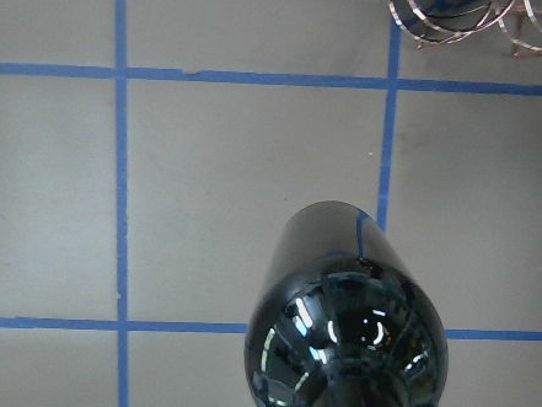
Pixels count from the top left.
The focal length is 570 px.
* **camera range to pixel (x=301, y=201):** 53.5 cm
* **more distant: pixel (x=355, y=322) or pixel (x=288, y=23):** pixel (x=288, y=23)
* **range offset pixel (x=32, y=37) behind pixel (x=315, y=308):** 32.8 cm
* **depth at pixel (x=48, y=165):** 54.2 cm
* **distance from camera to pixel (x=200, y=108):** 52.7 cm
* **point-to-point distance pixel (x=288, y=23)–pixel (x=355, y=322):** 37.9 cm
